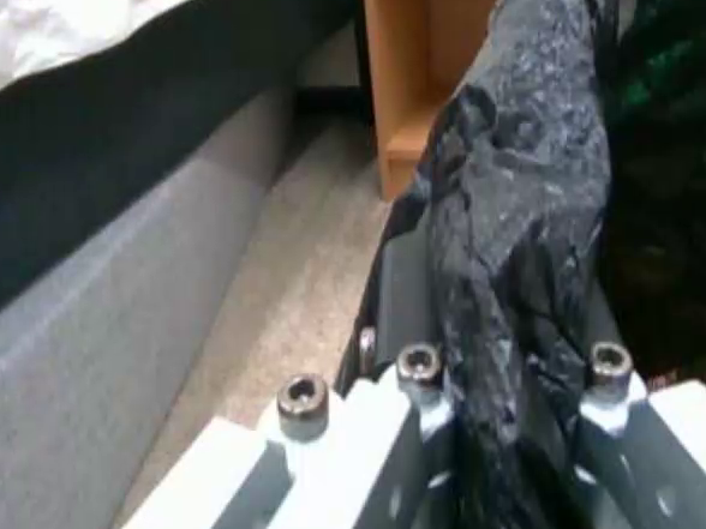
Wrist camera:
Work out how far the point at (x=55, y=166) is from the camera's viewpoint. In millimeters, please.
503 mm
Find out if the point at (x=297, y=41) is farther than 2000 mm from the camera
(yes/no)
no
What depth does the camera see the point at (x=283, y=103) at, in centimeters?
117.2 cm
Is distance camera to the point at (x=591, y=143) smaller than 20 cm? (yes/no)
yes
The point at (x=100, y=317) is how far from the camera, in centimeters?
54.2 cm
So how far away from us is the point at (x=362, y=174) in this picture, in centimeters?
106.9 cm
